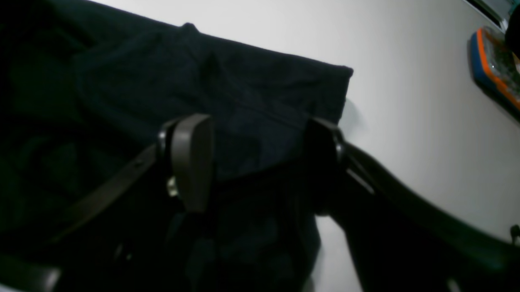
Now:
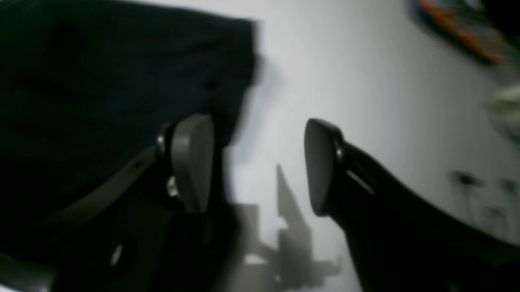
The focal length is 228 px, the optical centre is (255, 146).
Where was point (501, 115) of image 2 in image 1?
out of view
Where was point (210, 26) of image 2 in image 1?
[313, 69]
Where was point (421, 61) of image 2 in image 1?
[484, 121]
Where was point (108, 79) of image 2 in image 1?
[232, 100]
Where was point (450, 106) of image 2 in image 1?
[517, 167]
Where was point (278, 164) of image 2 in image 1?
hidden
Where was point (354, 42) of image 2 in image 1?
[422, 97]
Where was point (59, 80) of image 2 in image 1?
[199, 96]
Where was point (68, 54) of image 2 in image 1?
[208, 78]
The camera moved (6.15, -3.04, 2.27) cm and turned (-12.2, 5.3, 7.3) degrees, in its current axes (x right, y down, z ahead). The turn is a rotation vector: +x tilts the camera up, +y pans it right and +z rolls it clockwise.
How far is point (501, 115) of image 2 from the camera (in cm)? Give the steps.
Match in image 1: out of view, so can't triangulate
Depth ≈ 37.1 cm
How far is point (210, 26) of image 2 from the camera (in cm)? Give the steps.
Match in image 1: (313, 69)
Lens distortion: small
Corrected for the turn = (313, 69) rotated by (12.2, -5.3, -7.3) degrees = (282, 6)
Shift in x = 282 − 210 = 72 px
Pixels from centre = 282 − 255 = 27 px
Depth = (focal length × move right − pixels from centre × move ahead) ÷ shift = (228 × 6.15 − 27 × 2.27) ÷ 72 = (1402.2 − 61.29) ÷ 72 = 1340.91 ÷ 72 = 18.6 cm
